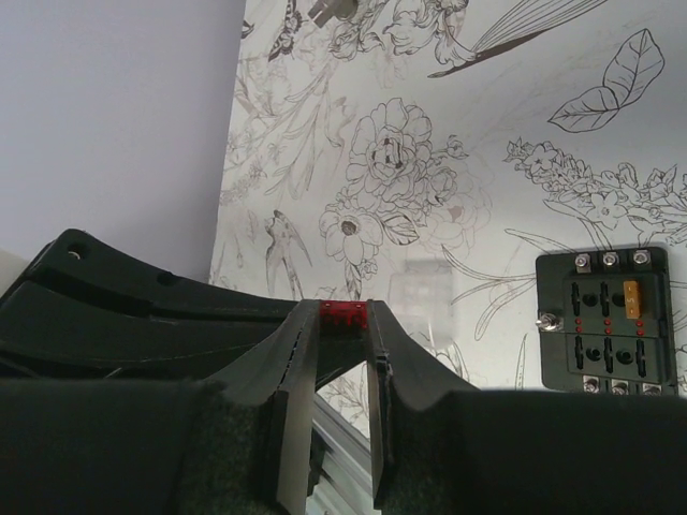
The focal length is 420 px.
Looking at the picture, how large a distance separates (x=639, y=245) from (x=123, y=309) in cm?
25.8

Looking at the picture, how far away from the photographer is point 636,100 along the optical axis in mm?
235

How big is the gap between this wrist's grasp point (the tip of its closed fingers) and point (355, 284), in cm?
26.7

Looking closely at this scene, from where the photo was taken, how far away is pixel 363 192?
41.0 centimetres

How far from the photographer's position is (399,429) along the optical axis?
6.1cm

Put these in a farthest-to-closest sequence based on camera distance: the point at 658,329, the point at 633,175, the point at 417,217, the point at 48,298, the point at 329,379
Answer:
the point at 417,217
the point at 633,175
the point at 658,329
the point at 329,379
the point at 48,298

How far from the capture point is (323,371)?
16.1 centimetres

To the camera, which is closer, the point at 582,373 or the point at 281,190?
the point at 582,373

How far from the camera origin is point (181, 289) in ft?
0.531

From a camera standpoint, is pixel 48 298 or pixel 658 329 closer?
pixel 48 298

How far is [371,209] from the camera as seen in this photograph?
1.316 ft

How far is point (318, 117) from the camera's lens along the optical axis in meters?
0.470

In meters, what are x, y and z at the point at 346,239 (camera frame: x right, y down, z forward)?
(-0.001, -0.021, 0.429)

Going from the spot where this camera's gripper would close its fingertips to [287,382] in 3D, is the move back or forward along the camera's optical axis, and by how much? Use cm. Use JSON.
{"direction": "back", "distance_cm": 7.1}

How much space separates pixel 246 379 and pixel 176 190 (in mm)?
644

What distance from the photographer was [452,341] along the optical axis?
0.328 metres

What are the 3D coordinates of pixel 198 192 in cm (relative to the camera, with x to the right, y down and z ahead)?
(-23.9, -10.9, 67.6)

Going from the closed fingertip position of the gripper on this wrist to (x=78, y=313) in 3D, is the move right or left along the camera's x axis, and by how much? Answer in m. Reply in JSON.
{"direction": "left", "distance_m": 0.084}

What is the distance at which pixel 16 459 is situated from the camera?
0.100 feet

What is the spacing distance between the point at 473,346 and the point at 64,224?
0.572 metres

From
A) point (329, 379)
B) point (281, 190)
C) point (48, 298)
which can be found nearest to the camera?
point (48, 298)

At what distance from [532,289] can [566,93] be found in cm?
12.6

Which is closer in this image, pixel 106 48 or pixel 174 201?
pixel 106 48

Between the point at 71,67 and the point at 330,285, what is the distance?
1.486 feet

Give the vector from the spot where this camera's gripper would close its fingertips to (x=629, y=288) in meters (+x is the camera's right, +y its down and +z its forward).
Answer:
(0.149, -0.004, 0.063)

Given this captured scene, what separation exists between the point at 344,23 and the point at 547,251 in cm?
32.3

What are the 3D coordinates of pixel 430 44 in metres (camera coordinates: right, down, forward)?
(0.070, -0.180, 0.349)
